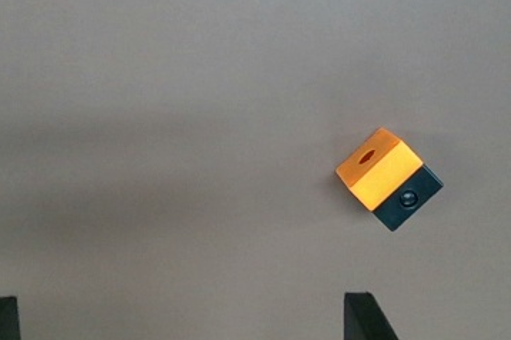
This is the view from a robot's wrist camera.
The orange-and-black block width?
3.4 inches.
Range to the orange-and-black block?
21.7 inches.
